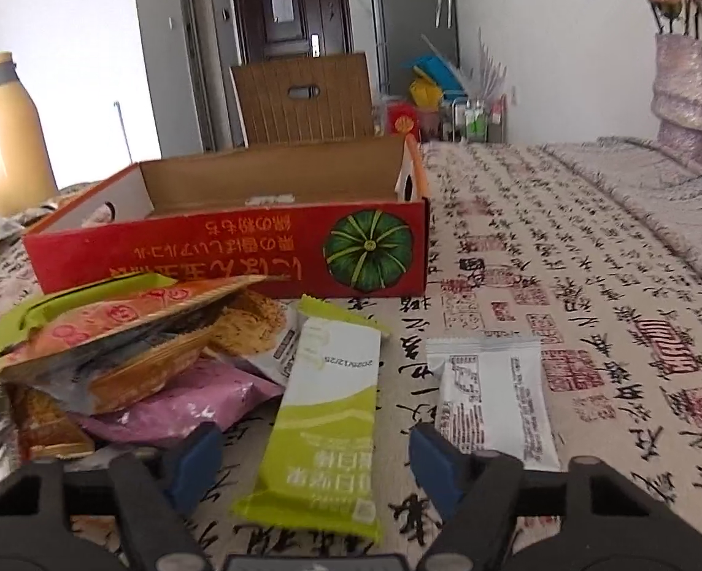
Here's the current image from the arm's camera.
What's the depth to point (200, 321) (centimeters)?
About 22.6cm.
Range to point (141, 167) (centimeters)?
The depth is 50.3cm.
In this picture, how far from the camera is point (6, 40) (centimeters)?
Close to 218.2cm.
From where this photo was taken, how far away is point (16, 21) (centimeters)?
It's about 212.4cm away.
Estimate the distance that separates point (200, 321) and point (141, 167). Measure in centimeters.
Estimated: 36.7cm.
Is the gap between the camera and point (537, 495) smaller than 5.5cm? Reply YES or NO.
NO
